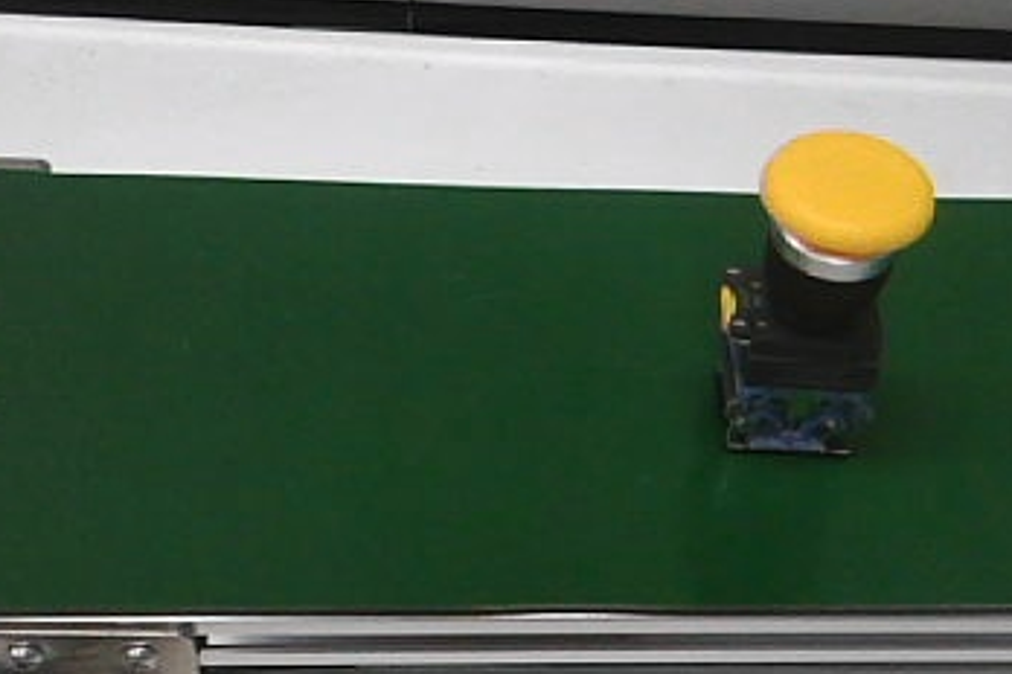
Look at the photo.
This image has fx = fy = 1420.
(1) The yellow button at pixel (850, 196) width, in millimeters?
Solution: 37 mm
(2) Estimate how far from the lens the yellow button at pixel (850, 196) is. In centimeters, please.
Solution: 31.0 cm
